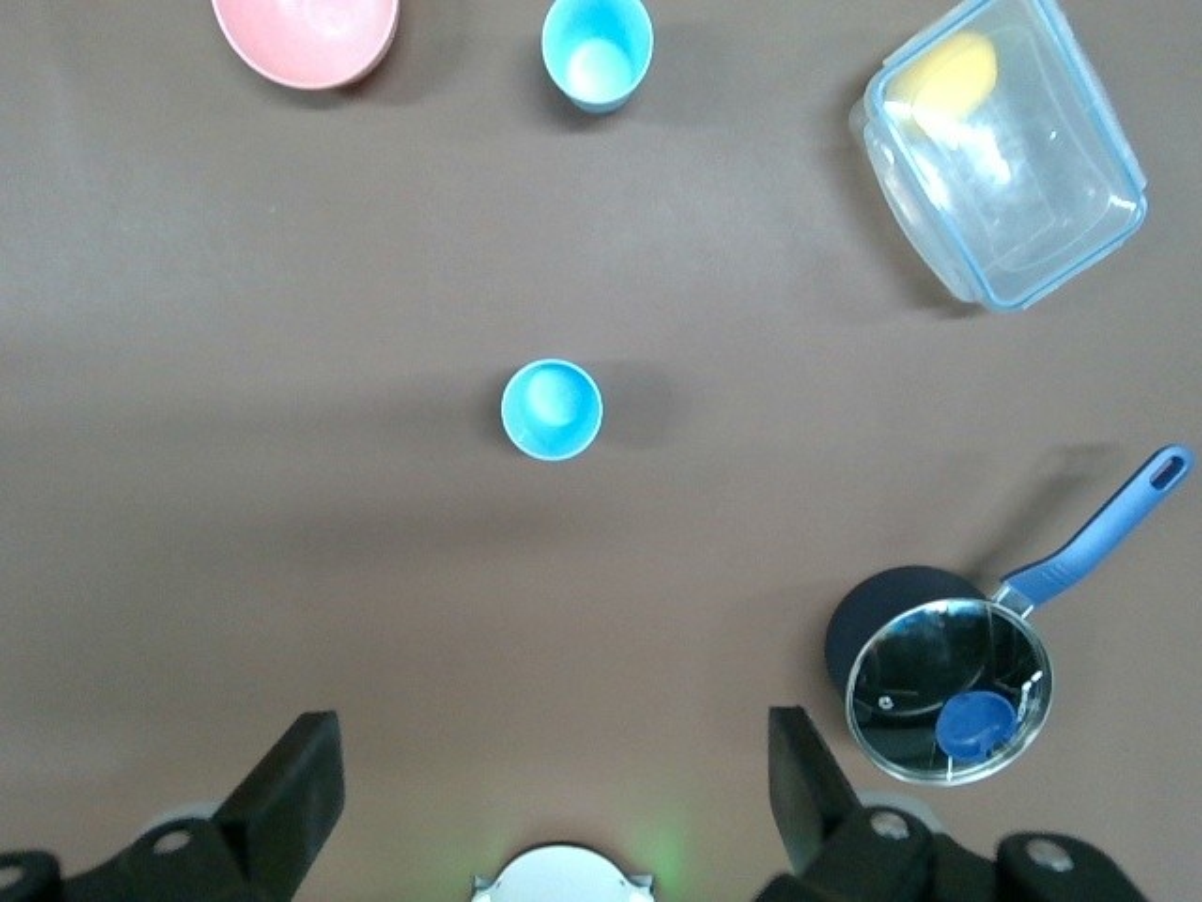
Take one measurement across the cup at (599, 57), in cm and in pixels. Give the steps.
Actual size ≈ 7.7 cm
Edges: (543, 57), (650, 57)
Apparent size = 650 − 543 = 107 px
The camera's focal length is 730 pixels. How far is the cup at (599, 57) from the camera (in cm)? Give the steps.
Depth = focal length × actual size / apparent size = 730 × 7.7 / 107 = 52.5 cm
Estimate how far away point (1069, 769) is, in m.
0.705
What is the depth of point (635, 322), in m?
0.615
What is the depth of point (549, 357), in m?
0.624
